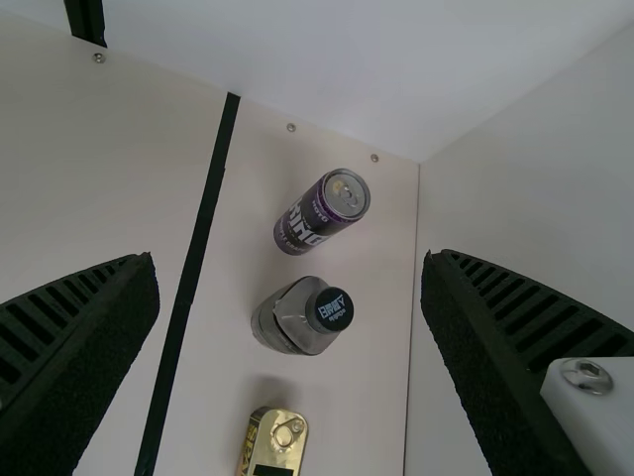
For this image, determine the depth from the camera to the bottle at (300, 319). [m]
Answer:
0.350 meters
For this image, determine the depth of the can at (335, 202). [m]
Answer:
0.381 meters
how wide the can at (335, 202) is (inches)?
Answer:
2.1 inches
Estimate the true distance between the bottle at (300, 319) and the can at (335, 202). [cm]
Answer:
11.7 centimeters
